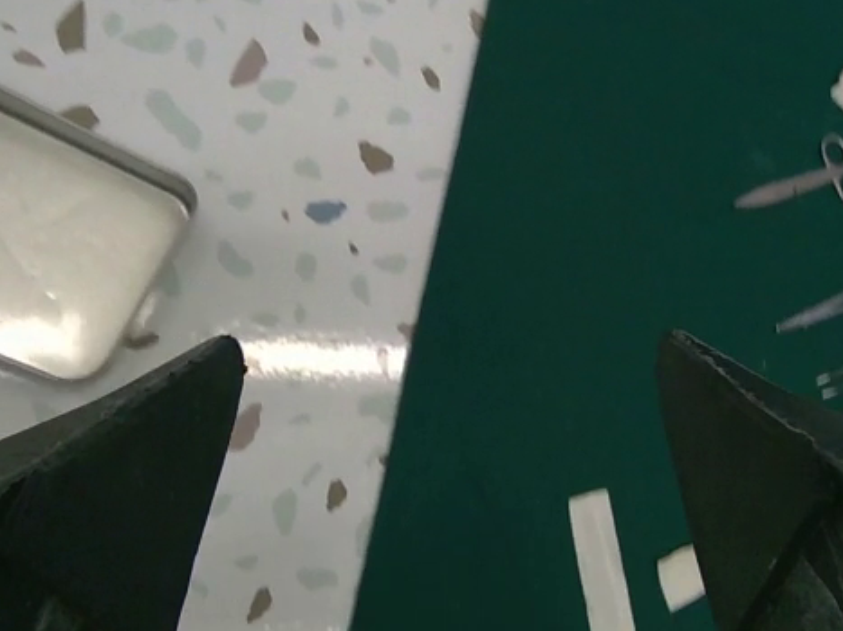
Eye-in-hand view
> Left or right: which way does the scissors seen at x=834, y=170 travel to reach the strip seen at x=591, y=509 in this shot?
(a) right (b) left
b
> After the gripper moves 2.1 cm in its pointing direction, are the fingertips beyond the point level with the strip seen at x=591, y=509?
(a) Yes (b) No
b
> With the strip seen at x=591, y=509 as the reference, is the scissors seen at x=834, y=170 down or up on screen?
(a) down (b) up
b
